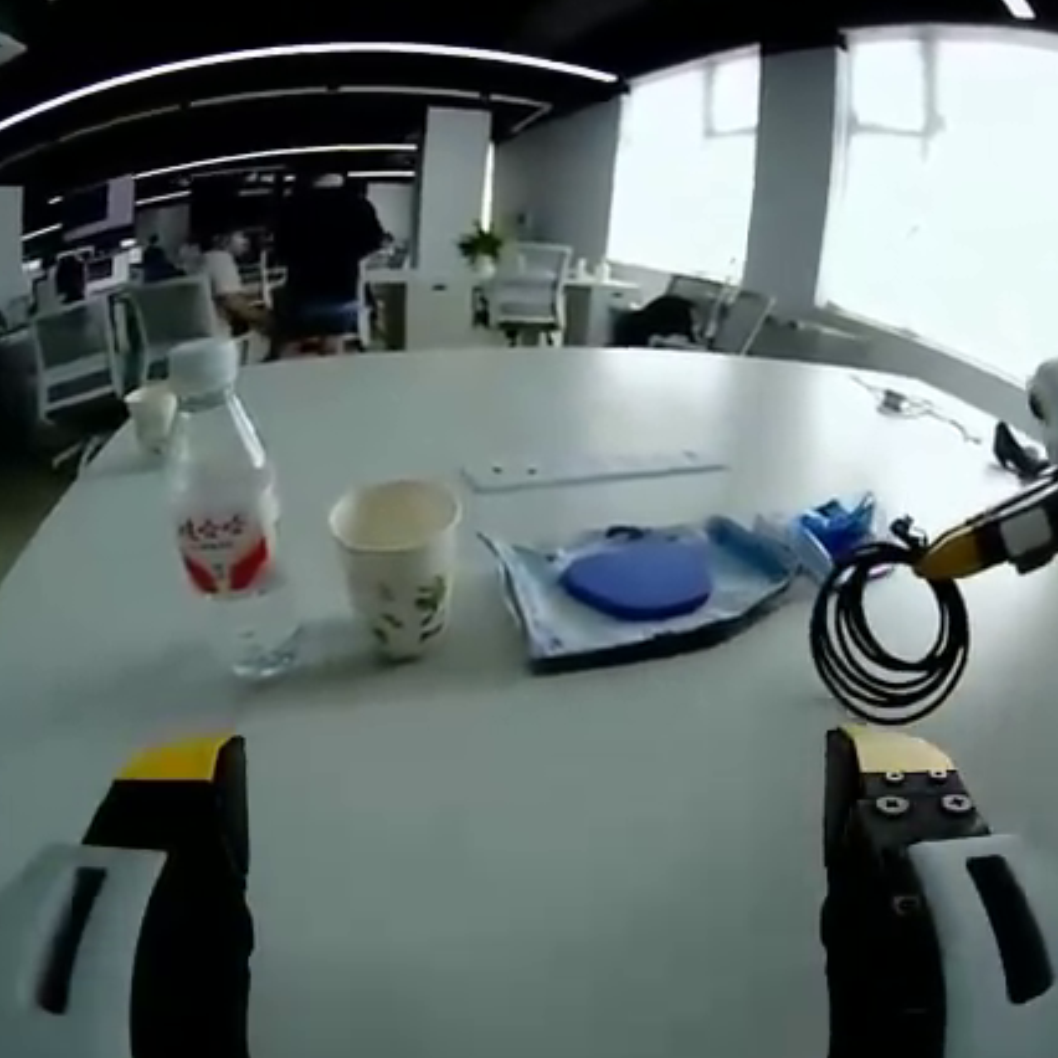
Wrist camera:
If this photo were flipped vertically, which side of the white strip would the blue packet at pixel (830, 525) appear on, right or left? Right.
A hand reaching in from which edge of the photo is more likely to knock the blue packet at pixel (830, 525), right or left? Right.
If a scanner bar swept this photo starting at its right side, which would it pass over later, the paper cup or the white strip? The paper cup.
